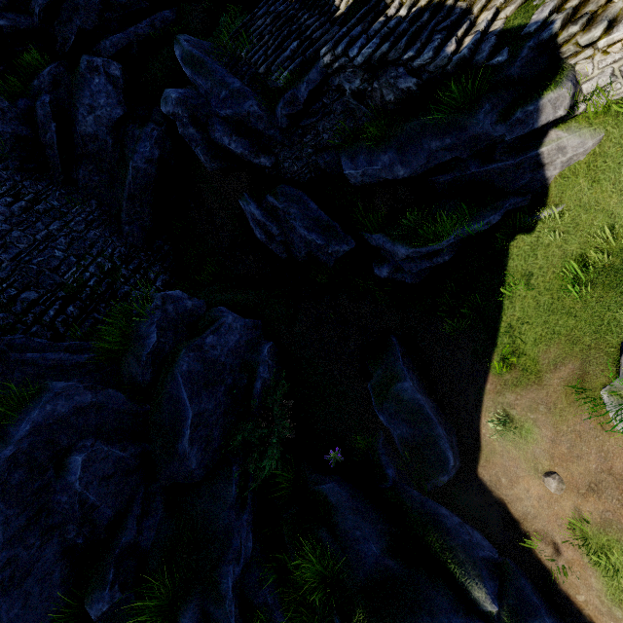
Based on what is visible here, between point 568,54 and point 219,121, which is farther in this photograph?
point 219,121

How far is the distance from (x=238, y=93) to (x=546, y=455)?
12037 mm

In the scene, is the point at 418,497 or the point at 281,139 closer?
the point at 418,497

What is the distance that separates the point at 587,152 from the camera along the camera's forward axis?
5832 millimetres

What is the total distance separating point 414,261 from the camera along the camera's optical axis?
8.13 metres

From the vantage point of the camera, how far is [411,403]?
7.14 m

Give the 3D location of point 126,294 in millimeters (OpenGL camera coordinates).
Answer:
(-6814, 626, -11445)

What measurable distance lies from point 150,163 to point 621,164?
14.0m

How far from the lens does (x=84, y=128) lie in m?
11.8

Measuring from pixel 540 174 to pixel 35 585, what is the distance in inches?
472

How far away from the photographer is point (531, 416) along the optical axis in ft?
19.2

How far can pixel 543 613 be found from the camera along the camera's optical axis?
5059mm

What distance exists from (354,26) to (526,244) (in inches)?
260

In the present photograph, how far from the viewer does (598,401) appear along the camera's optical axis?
4.90 metres

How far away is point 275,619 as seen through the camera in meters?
5.23

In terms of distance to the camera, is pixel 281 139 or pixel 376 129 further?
pixel 281 139

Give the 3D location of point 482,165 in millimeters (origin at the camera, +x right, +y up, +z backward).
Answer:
(3773, 3214, -6879)

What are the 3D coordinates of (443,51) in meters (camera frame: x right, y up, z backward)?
(2.62, 5.16, -6.18)

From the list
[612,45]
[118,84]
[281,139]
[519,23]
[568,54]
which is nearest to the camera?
[612,45]

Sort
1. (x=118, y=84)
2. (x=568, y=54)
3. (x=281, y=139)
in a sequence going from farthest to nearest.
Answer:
(x=118, y=84)
(x=281, y=139)
(x=568, y=54)

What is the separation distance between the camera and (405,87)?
273 inches

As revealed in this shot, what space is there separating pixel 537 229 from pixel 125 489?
10.1 meters

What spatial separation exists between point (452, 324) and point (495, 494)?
386 centimetres
